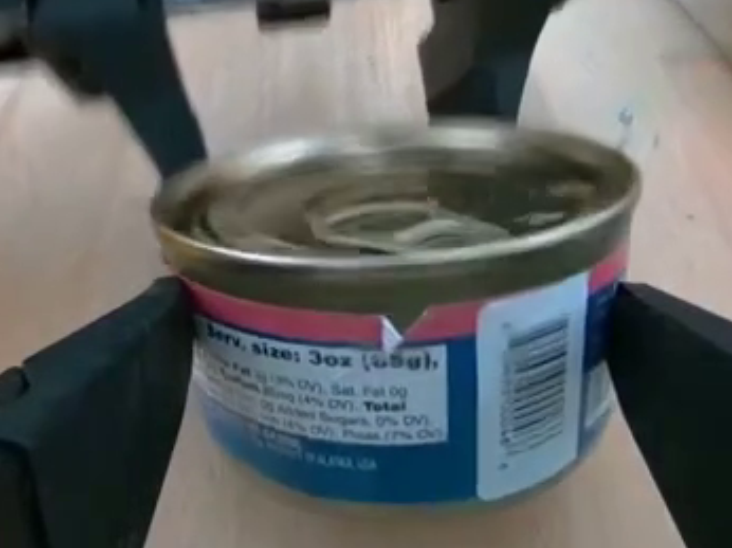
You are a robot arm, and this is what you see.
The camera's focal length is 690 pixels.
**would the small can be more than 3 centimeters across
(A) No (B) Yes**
B

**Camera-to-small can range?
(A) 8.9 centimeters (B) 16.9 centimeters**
A

